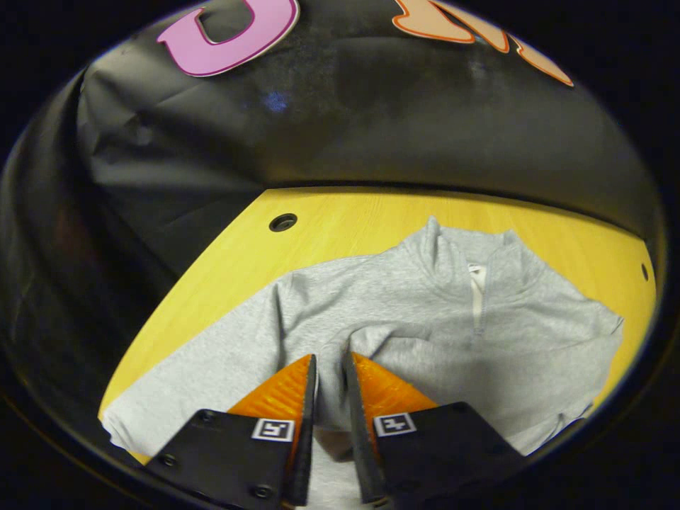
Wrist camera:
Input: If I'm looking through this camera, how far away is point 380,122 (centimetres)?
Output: That's 29.0 cm.
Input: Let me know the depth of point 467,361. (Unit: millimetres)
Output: Approximately 153 mm.
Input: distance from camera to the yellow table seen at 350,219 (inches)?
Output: Somewhere near 14.3 in.
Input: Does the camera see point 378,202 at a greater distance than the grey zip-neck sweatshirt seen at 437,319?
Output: yes
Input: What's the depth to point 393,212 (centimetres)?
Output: Estimated at 35.7 cm.
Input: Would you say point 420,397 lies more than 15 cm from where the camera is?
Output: no
